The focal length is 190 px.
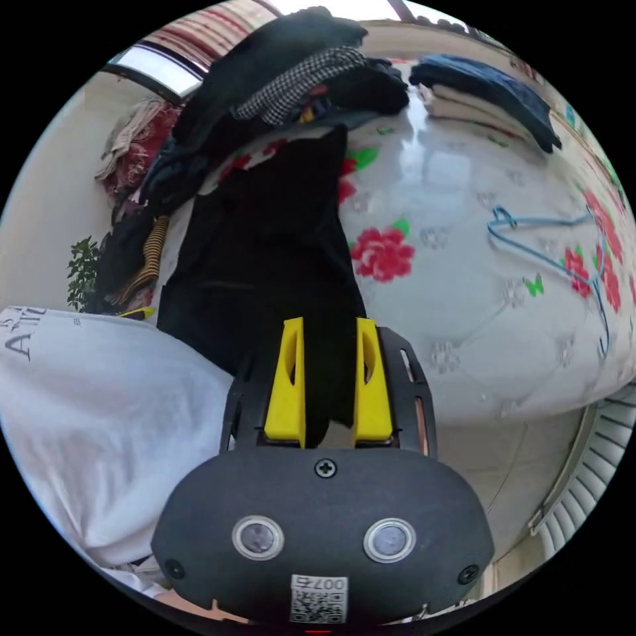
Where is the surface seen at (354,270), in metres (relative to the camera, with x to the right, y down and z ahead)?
(0.059, -0.081, 0.269)

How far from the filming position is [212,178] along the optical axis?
56.4cm

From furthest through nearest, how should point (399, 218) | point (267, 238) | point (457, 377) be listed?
point (267, 238) → point (399, 218) → point (457, 377)

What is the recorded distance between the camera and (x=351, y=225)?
281mm

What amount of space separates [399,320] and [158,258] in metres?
0.912

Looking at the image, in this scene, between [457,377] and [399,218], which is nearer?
[457,377]

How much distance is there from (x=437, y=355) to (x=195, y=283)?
540mm

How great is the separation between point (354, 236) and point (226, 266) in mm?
287

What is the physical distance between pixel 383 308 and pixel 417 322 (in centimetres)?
5.0

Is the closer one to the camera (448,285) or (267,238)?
(448,285)

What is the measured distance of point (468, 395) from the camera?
0.597ft

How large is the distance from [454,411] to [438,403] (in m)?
0.026

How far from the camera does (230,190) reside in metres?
0.447

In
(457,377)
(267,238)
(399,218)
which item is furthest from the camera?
(267,238)

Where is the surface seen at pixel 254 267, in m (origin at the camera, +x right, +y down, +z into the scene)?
(-0.120, -0.114, 0.351)

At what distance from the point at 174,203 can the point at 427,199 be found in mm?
1026

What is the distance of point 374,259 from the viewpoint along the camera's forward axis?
259 mm

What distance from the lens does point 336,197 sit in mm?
291

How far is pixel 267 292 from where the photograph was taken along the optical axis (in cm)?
32.5

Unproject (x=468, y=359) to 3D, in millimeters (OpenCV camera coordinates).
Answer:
(197, 45, 189)

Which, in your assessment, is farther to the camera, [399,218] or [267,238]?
[267,238]

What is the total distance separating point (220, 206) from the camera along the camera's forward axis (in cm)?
44.8

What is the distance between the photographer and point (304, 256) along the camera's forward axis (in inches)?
11.83
